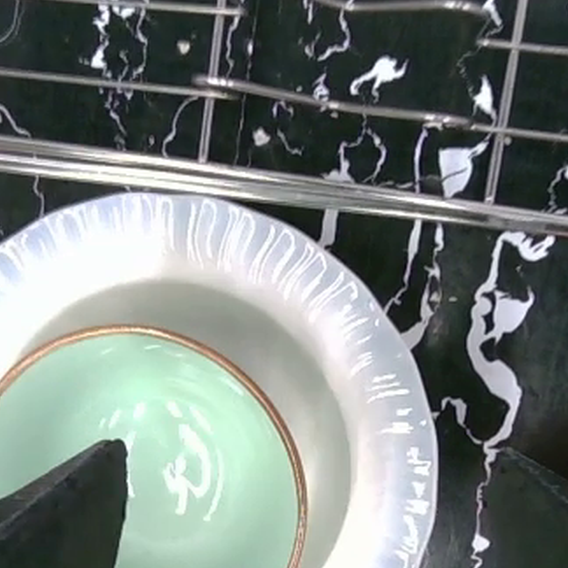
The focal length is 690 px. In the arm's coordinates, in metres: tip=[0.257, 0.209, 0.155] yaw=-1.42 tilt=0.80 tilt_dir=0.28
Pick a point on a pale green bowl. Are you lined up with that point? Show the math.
Pale green bowl: pixel (181, 423)
Where the gripper would land if lowered straight down: (344, 405)
Offset right in the image ≈ -0.066 m
Offset up in the image ≈ -0.008 m
Image right, in the arm's axes = (cos(yaw), sin(yaw)) = (cos(-1.42), sin(-1.42)) = (0.150, -0.989)
Image up, in the arm's axes = (-sin(yaw), cos(yaw)) = (0.989, 0.150)
Move = offset right * image right + offset up * image up = -0.066 * (0.150, -0.989) + (-0.008) * (0.989, 0.150) = (-0.018, 0.064) m
Target = tip + move = (0.257, 0.209) + (-0.018, 0.064) = (0.239, 0.273) m
Distance to move = sqrt((-0.018)^2 + 0.064^2) = 0.066 m
Lined up (within 0.02 m)? 0.066 >= 0.02, so no
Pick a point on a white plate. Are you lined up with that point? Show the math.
White plate: pixel (355, 351)
Where the gripper would land if lowered straight down: (344, 405)
Offset right in the image ≈ 0.004 m
Offset up in the image ≈ 0.021 m
Image right, in the arm's axes = (cos(yaw), sin(yaw)) = (cos(-1.42), sin(-1.42)) = (0.150, -0.989)
Image up, in the arm's axes = (-sin(yaw), cos(yaw)) = (0.989, 0.150)
Move = offset right * image right + offset up * image up = 0.004 * (0.150, -0.989) + 0.021 * (0.989, 0.150) = (0.021, -0.001) m
Target = tip + move = (0.257, 0.209) + (0.021, -0.001) = (0.278, 0.208) m
Distance to move = sqrt(0.021^2 + (-0.001)^2) = 0.021 m
Lined up (within 0.02 m)? 0.021 >= 0.02, so no
